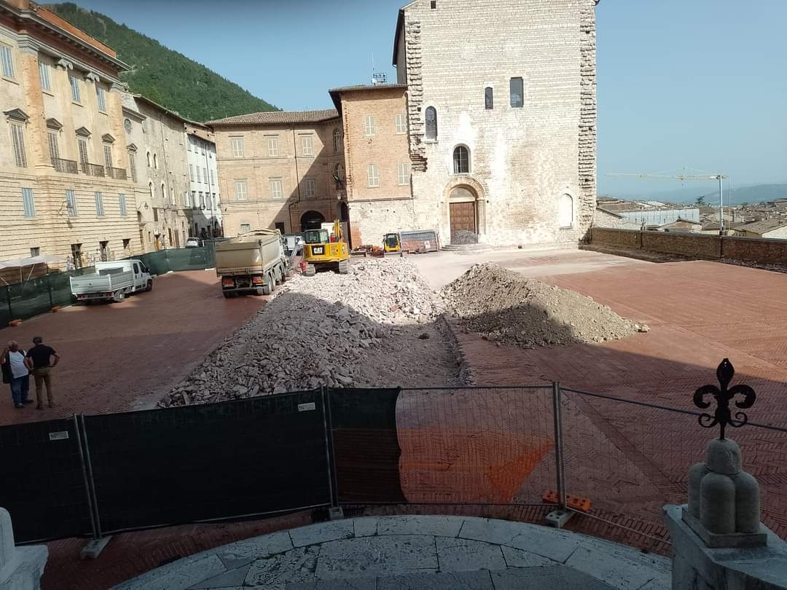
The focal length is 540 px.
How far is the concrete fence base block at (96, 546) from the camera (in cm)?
552.7
